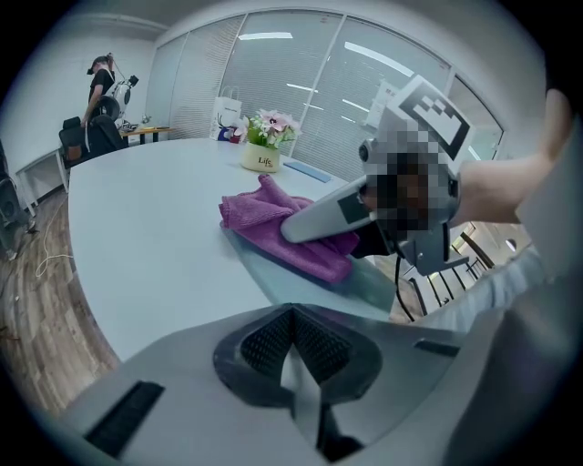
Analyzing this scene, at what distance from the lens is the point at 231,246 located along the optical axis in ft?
0.505

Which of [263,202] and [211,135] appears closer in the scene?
[263,202]

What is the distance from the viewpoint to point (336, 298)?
0.436ft

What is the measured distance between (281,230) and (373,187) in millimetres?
84

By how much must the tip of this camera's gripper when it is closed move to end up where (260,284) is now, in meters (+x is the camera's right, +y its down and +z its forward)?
(-0.038, -0.006, 0.016)

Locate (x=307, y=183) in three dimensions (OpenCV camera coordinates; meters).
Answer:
(0.057, -0.181, 0.460)

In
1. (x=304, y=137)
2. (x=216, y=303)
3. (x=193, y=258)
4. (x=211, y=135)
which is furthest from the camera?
(x=304, y=137)

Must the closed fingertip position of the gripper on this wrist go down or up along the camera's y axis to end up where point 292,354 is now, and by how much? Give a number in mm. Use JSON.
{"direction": "down", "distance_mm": 56}

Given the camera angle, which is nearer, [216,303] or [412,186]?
[412,186]

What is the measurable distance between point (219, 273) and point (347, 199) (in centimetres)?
13.1

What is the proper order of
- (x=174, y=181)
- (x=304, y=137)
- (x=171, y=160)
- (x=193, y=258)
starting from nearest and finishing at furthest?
(x=193, y=258), (x=174, y=181), (x=171, y=160), (x=304, y=137)

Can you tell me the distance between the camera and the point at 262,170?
40.5 centimetres

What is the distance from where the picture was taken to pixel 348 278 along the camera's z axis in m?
0.159

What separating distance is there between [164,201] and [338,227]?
25.5 cm

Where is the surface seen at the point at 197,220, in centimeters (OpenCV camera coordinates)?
(-12.9, -2.0, 16.7)

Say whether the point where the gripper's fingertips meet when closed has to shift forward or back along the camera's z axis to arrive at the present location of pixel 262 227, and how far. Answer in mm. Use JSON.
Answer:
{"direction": "forward", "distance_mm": 24}

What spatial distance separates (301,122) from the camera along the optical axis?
1074 millimetres

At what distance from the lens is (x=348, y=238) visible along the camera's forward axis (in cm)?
13.0

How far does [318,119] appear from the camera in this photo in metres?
1.022

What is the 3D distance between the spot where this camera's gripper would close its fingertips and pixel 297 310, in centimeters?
1.4

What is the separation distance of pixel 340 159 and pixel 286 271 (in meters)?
1.340

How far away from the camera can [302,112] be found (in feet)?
3.347

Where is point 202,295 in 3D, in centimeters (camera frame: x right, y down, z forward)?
(-7.7, 5.3, 10.2)

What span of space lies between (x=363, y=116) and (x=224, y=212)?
144.9cm

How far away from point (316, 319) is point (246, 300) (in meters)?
0.064

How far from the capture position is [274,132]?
1.012 feet

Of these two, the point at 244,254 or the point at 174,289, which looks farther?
the point at 244,254
